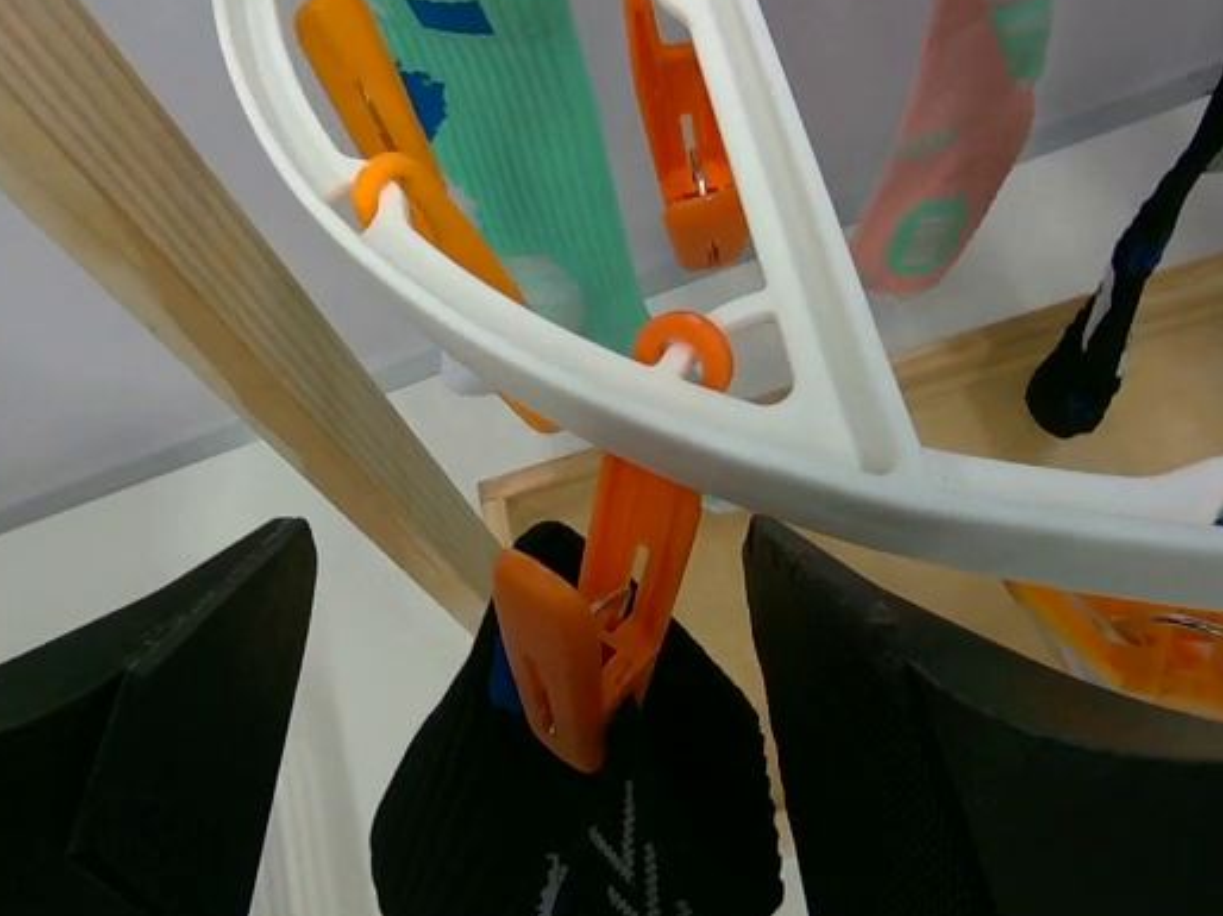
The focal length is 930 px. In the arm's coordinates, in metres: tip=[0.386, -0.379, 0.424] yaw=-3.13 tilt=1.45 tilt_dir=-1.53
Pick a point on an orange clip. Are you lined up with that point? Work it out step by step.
Orange clip: at (598, 610)
Going straight down, the gripper lands at: (732, 873)
Gap right in the image ≈ 0.014 m (as if seen from straight overhead; perspective puts the point's pixel left of the landing spot)
Gap up in the image ≈ -0.017 m (as if seen from straight overhead; perspective puts the point's pixel above the landing spot)
Image right, in the arm's axes = (cos(yaw), sin(yaw)) = (cos(-3.13), sin(-3.13)) = (-1.000, -0.012)
Image up, in the arm's axes = (-sin(yaw), cos(yaw)) = (0.012, -1.000)
Move = gap right × image right + gap up × image up = 0.014 × (-1.000, -0.012) + (-0.017) × (0.012, -1.000) = (-0.014, 0.017) m
Target = tip + move = (0.386, -0.379) + (-0.014, 0.017) = (0.372, -0.362) m
Distance to move = √((-0.014)² + 0.017²) = 0.022 m
Lined up (within 0.02 m)? 0.022 ≥ 0.02, so no
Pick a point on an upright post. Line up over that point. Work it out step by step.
Upright post: at (146, 229)
Going straight down, the gripper lands at: (732, 873)
Gap right in the image ≈ -0.073 m
Gap up in the image ≈ 0.068 m
Image right, in the arm's axes = (cos(yaw), sin(yaw)) = (cos(-3.13), sin(-3.13)) = (-1.000, -0.012)
Image up, in the arm's axes = (-sin(yaw), cos(yaw)) = (0.012, -1.000)
Move = gap right × image right + gap up × image up = -0.073 × (-1.000, -0.012) + 0.068 × (0.012, -1.000) = (0.074, -0.067) m
Target = tip + move = (0.386, -0.379) + (0.074, -0.067) = (0.460, -0.446) m
Distance to move = √(0.074² + (-0.067)²) = 0.100 m
Already lined up (within 0.02 m)? 0.100 ≥ 0.02, so no
